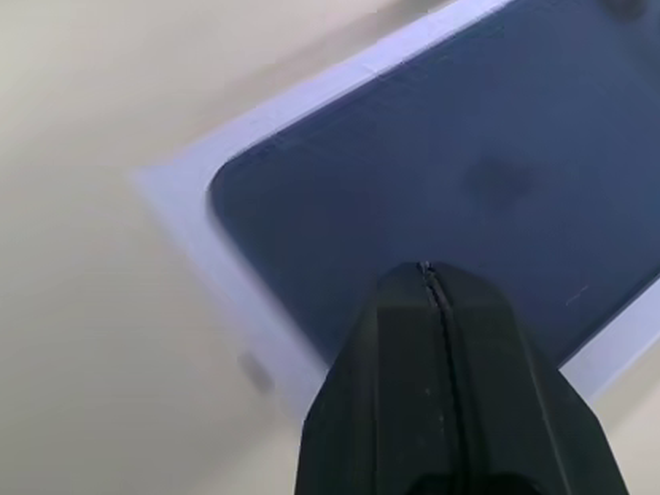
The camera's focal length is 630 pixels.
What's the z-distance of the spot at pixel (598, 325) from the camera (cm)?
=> I'd estimate 11.4 centimeters.
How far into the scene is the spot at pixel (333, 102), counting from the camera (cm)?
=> Depth: 12.4 centimeters.
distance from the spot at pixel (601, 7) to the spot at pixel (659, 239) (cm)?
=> About 6.2 centimeters apart.
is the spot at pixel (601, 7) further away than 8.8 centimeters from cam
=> yes
